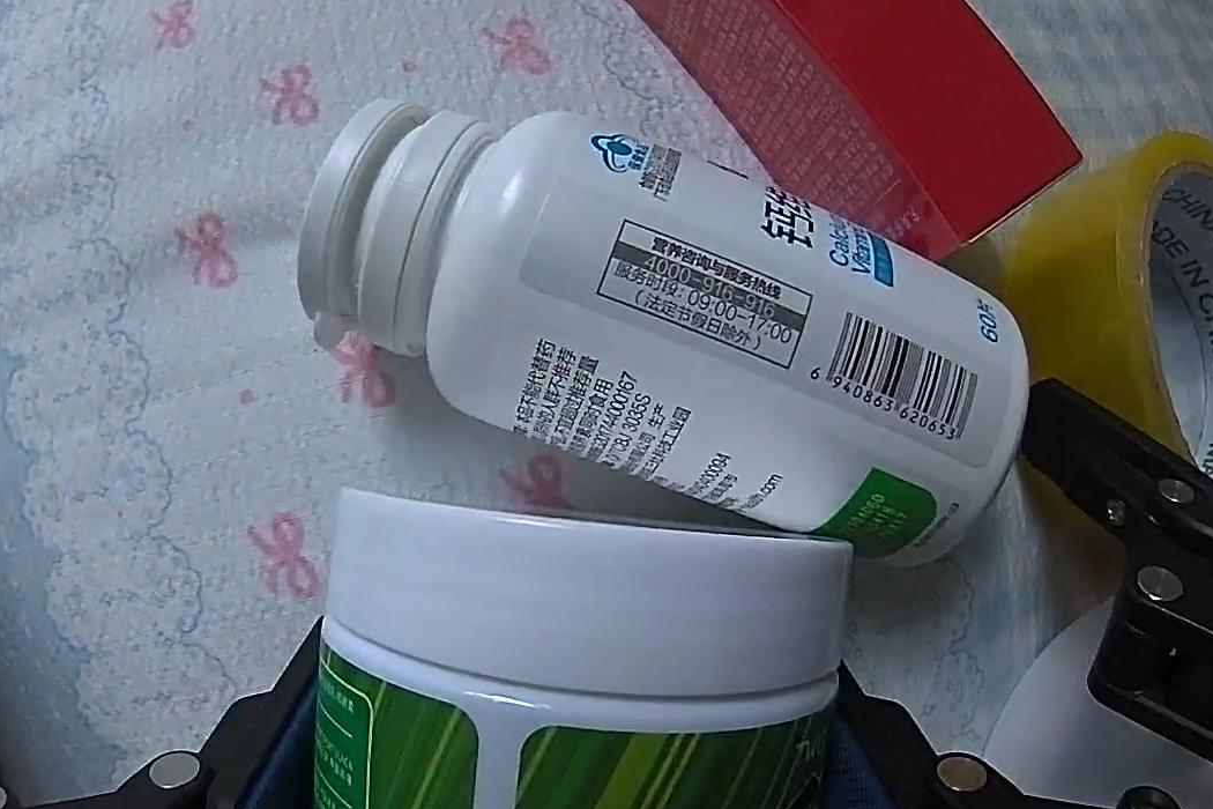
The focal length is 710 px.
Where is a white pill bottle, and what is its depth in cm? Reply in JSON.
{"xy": [689, 341], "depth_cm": 8.2}
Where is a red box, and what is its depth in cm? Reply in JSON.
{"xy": [815, 19], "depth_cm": 9.6}
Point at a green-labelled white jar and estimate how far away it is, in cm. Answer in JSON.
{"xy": [571, 756], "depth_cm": 5.8}
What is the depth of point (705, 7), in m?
0.113
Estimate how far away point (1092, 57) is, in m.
0.140
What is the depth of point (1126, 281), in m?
0.096
